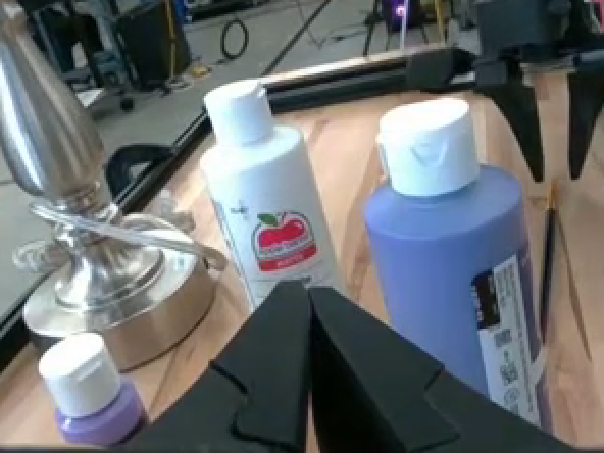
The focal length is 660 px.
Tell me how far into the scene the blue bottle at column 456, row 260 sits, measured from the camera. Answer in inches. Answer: 8.4
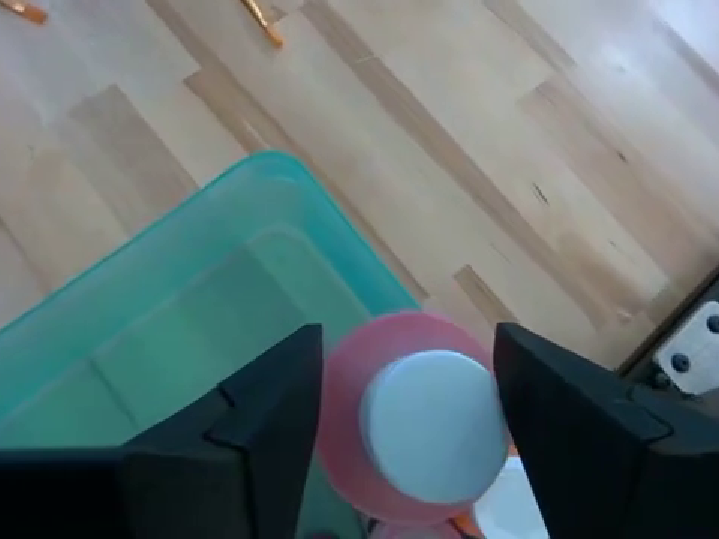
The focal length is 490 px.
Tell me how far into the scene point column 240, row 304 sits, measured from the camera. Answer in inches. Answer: 10.0
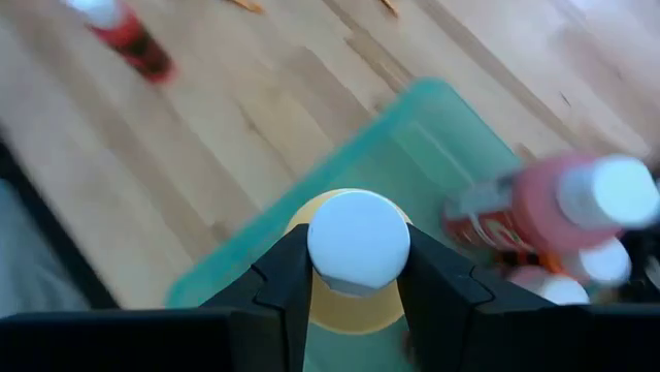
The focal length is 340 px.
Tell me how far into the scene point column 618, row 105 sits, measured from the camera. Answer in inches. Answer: 12.3
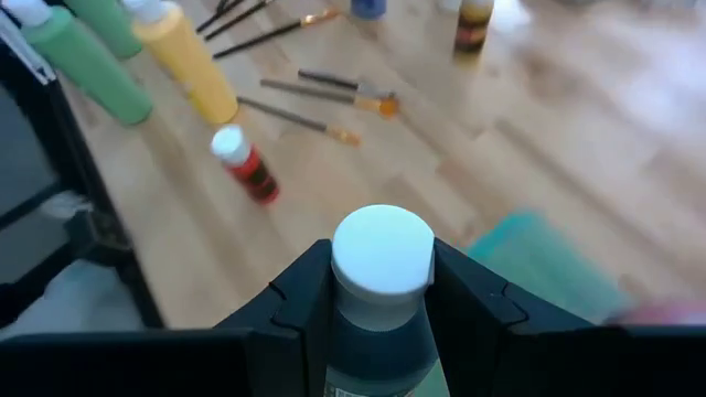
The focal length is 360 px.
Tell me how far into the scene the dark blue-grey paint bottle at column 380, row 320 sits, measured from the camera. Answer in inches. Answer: 3.5
